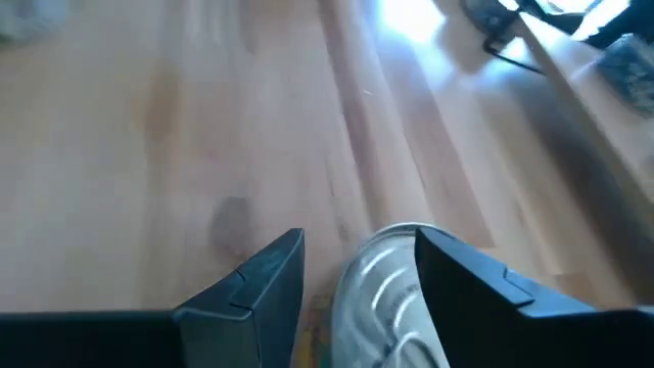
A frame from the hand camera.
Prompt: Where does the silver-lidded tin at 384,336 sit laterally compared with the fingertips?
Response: Right by 0.7 centimeters.

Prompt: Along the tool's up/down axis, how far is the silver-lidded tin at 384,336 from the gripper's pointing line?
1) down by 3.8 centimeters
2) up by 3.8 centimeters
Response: 1

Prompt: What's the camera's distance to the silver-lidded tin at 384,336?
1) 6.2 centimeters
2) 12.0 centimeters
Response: 2

